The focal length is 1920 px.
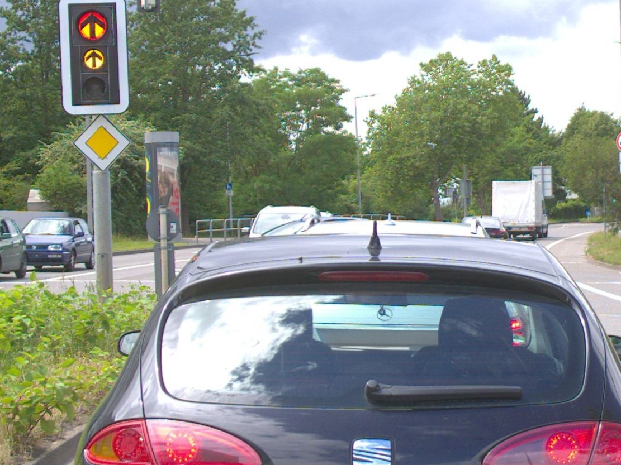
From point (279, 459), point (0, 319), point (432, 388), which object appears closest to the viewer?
point (279, 459)

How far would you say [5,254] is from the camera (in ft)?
139

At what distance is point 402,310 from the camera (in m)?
5.14

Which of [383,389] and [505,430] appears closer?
[505,430]

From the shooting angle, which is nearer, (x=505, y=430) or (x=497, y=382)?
(x=505, y=430)

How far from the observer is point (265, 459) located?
4784mm

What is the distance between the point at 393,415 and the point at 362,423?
18 cm

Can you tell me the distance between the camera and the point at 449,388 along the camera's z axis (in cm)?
562

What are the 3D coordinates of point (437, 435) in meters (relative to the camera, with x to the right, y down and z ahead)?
(0.32, 0.51, 4.85)

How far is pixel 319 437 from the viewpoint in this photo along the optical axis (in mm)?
4844

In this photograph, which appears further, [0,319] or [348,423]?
[0,319]

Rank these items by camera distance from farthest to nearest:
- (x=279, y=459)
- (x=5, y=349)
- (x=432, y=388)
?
(x=5, y=349)
(x=432, y=388)
(x=279, y=459)

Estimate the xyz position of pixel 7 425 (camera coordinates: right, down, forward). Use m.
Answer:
(-1.69, 1.07, 10.79)

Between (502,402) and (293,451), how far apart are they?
0.64 meters

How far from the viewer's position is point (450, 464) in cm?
477

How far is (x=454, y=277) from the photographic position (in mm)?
5372

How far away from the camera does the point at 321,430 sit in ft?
15.9

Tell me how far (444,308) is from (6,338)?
9354 mm

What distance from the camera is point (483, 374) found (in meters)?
5.42

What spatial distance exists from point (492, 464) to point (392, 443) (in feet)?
0.84

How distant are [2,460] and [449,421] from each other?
190 inches

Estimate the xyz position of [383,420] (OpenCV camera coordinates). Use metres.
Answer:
(0.19, 0.49, 5.01)

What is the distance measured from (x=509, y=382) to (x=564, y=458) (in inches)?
23.1
